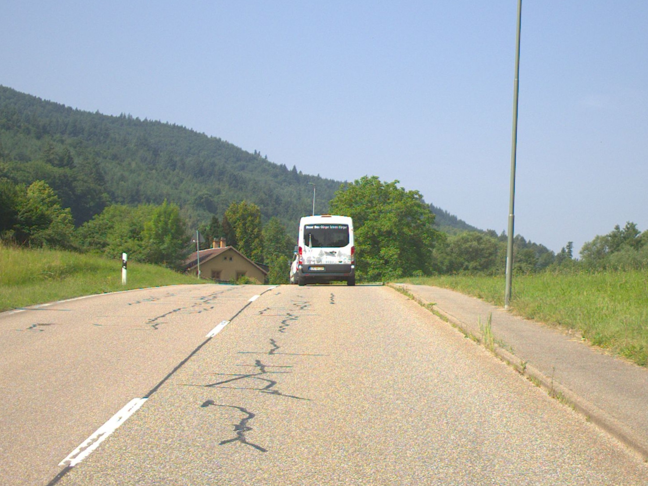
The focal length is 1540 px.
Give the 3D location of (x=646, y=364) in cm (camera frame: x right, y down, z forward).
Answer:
(361, 135, 1711)

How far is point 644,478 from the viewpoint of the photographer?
377 inches

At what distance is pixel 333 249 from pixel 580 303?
90.3 ft

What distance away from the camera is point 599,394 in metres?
13.9

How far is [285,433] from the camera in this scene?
11535 millimetres

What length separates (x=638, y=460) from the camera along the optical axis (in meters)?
10.3

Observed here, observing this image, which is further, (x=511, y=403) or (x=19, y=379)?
(x=19, y=379)

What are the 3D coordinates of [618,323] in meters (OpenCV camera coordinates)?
(4.09, 1.11, 21.23)

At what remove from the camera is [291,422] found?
1218 centimetres

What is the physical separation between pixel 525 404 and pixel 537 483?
436 centimetres

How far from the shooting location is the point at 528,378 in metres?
16.2

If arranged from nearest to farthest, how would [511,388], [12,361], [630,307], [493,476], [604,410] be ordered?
[493,476], [604,410], [511,388], [12,361], [630,307]

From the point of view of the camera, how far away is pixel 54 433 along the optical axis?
11.3 metres

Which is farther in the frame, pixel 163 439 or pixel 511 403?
pixel 511 403

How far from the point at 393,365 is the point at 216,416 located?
5441 mm

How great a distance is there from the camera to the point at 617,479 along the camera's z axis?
374 inches

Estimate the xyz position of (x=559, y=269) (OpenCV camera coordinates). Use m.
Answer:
(5.21, 0.59, 33.89)

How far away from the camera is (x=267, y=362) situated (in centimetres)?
1765

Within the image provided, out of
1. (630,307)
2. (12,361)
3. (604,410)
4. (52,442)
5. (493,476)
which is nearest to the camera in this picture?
(493,476)

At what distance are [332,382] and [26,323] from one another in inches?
377

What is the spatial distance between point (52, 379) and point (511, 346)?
6532 millimetres

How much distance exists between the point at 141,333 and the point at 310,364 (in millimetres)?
5075

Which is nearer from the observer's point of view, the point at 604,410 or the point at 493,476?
the point at 493,476
